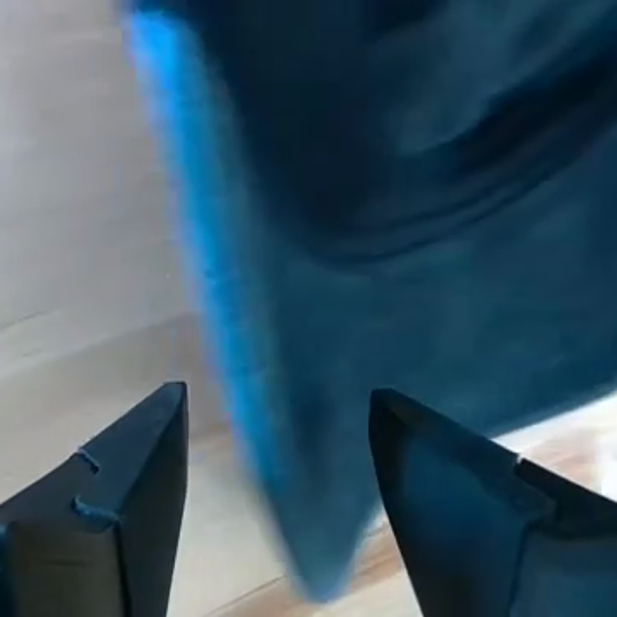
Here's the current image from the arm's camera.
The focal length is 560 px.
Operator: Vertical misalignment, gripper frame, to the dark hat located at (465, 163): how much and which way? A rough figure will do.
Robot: Up by 4 cm
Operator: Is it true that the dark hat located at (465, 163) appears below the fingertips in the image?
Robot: No
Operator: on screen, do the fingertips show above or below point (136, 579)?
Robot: Above
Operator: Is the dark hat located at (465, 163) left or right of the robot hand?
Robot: Right
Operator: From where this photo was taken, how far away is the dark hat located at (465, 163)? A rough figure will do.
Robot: 17 cm
